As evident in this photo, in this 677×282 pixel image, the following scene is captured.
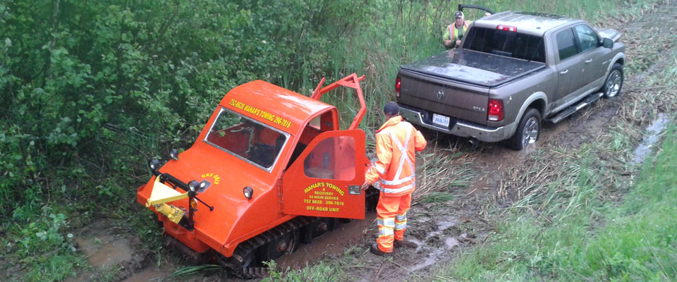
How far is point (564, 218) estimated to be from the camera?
634 centimetres

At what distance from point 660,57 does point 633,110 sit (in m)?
3.63

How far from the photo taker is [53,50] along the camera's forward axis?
5414 millimetres

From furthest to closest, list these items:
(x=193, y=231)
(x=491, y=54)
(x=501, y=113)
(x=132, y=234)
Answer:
1. (x=491, y=54)
2. (x=501, y=113)
3. (x=132, y=234)
4. (x=193, y=231)

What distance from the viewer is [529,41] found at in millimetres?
8570

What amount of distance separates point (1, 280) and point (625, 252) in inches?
229

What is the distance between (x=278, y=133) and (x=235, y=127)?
0.64 m

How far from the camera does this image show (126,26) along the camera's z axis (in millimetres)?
6535

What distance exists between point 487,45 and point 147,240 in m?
6.03

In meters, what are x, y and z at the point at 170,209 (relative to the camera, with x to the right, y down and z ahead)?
(-1.61, 0.66, 5.27)

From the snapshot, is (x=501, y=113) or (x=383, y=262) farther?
(x=501, y=113)

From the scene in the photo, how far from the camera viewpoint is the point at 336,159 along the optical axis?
5824 millimetres

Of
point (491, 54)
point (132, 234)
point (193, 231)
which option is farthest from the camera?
point (491, 54)

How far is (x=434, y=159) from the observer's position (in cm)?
821

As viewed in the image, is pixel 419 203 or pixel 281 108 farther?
pixel 419 203

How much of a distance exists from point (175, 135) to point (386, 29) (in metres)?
5.61

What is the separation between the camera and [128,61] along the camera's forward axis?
6102 mm

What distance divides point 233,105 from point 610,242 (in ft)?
13.5

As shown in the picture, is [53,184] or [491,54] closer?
[53,184]

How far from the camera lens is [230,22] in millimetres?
7461

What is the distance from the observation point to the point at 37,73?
616 centimetres

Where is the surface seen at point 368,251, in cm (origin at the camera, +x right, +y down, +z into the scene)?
(33, 123, 615)

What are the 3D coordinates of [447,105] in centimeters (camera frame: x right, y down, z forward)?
(156, -51, 791)
